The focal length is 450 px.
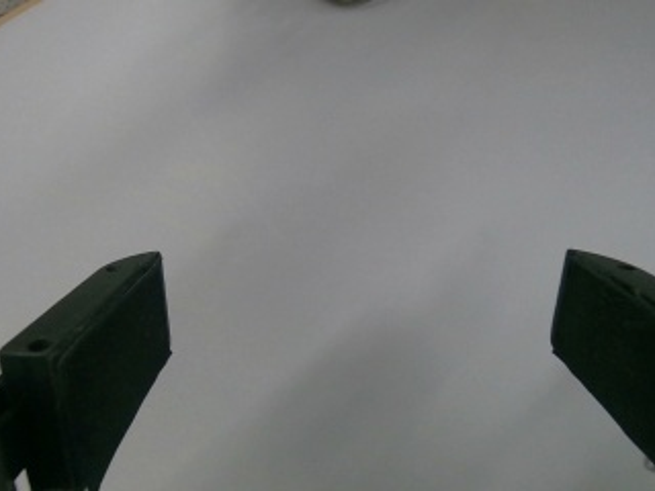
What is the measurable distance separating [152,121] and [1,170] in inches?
3.42

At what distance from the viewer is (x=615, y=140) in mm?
166

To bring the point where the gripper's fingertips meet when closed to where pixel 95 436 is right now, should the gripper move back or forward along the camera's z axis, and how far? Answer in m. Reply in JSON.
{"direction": "back", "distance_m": 0.045}

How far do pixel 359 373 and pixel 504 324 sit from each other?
0.157 feet

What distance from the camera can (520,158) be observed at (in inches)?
6.68

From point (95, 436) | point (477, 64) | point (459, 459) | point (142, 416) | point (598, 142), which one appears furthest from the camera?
point (477, 64)

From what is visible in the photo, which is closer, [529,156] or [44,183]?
[529,156]

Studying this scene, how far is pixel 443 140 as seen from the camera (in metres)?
0.181

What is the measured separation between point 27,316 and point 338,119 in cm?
15.5

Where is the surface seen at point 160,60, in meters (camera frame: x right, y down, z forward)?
(-0.095, -0.105, 0.247)

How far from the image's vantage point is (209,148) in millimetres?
204

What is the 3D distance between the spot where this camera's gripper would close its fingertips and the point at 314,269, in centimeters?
5.0

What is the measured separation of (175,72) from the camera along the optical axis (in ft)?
0.783

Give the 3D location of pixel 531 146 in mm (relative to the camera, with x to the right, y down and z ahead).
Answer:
(77, -38, 172)

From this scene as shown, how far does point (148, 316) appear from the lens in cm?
8.6

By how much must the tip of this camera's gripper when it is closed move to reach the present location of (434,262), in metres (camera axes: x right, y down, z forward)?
(0.032, -0.001, 0.041)

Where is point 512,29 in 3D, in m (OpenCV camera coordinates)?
(0.084, -0.099, 0.205)

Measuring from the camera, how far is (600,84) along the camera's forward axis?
0.180 metres

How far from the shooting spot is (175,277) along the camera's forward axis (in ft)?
0.565

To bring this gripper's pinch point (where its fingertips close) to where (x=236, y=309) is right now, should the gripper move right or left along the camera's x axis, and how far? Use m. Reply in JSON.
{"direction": "left", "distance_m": 0.039}

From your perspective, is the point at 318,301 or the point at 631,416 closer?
the point at 631,416

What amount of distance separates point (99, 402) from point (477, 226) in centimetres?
13.0

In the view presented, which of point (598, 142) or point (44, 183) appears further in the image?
point (44, 183)

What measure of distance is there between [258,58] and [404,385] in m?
0.179

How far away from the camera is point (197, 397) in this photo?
0.480 feet

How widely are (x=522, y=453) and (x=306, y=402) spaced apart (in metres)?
0.063

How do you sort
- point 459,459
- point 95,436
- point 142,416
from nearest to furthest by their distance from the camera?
1. point 95,436
2. point 459,459
3. point 142,416
